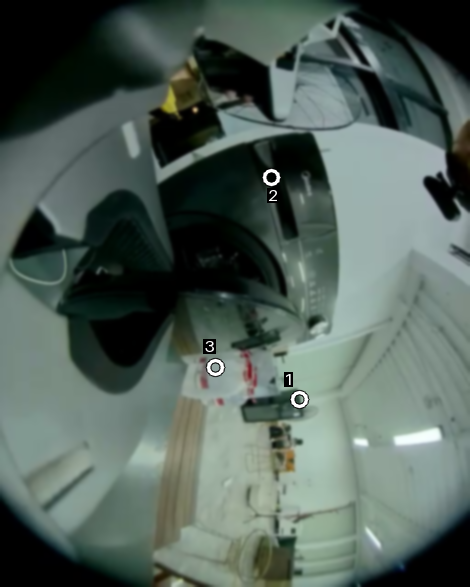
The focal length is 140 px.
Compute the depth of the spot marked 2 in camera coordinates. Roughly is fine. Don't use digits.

nineteen centimetres

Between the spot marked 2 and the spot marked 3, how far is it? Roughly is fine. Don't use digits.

ninety-four centimetres

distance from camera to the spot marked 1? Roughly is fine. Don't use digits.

one hundred eighty-four centimetres

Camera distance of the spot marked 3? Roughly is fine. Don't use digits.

eighty-two centimetres

